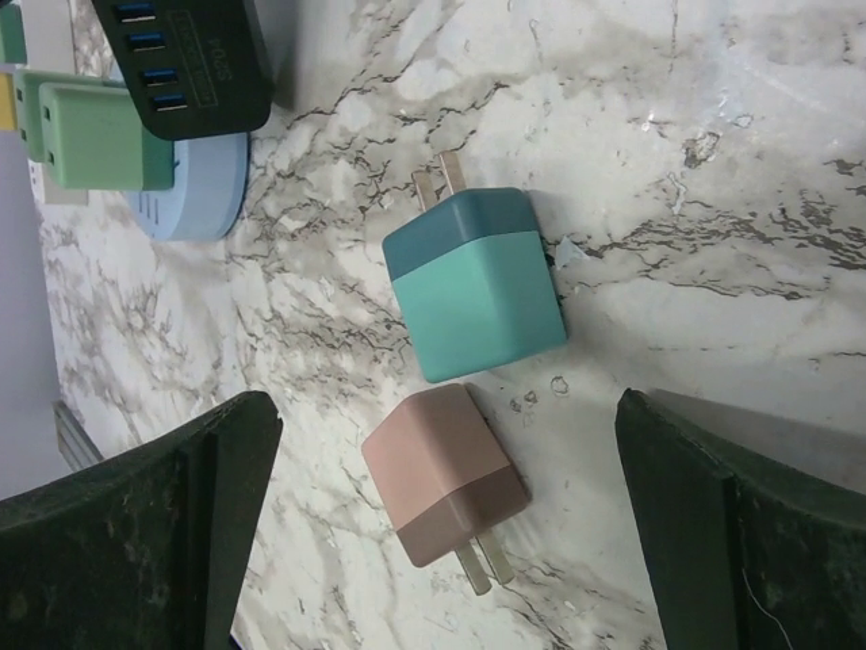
My fingers vs the teal plug at (x=471, y=280): how far apart, left to right in inches?
Answer: 0.3 inches right to line up with the teal plug at (x=471, y=280).
Along the viewing direction, how far away is the teal plug at (x=471, y=280) in inches?
Answer: Maybe 5.8 inches.
to reach the black socket strip at (x=188, y=46) do the jaws go right? Reply YES or NO.
Answer: NO
Would the black socket strip at (x=188, y=46) remain out ahead of the end effector after it moves 3 inches forward? Reply YES or NO.
Answer: YES
